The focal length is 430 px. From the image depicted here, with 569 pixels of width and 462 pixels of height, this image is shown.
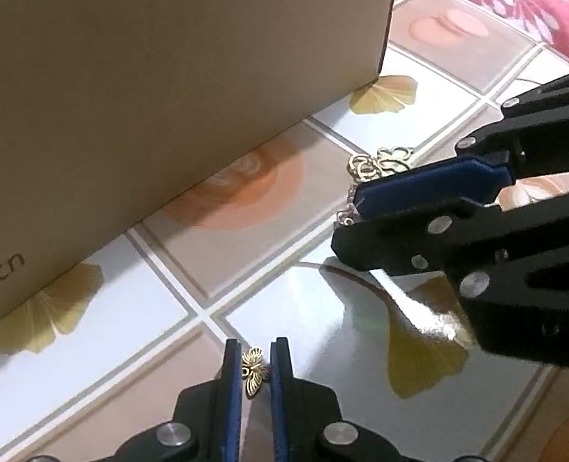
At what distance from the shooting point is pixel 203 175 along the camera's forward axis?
0.568 feet

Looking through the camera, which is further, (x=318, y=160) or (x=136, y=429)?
(x=318, y=160)

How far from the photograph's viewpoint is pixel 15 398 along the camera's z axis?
0.114 meters

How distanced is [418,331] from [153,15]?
12.9 cm

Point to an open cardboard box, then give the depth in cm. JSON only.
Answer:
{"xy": [86, 97], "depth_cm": 11.0}

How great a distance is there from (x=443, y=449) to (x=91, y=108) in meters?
0.146

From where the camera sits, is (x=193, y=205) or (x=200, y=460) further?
(x=193, y=205)

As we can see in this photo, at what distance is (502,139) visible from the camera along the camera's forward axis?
0.408 feet

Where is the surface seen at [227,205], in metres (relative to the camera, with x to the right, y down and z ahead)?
(-0.023, -0.010, 0.168)

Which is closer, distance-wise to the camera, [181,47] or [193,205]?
[181,47]

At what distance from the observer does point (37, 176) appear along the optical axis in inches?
4.43

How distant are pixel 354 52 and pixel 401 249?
12.0cm

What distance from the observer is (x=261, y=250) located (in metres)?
0.155

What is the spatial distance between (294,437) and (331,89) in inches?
6.61

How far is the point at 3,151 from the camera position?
9.8cm

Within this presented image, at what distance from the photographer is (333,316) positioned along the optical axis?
13.9 centimetres

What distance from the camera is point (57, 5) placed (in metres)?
0.085

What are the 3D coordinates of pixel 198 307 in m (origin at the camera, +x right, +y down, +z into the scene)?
(-0.029, 0.026, 0.140)

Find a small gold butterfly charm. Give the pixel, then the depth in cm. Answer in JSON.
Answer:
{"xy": [254, 374], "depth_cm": 12.6}
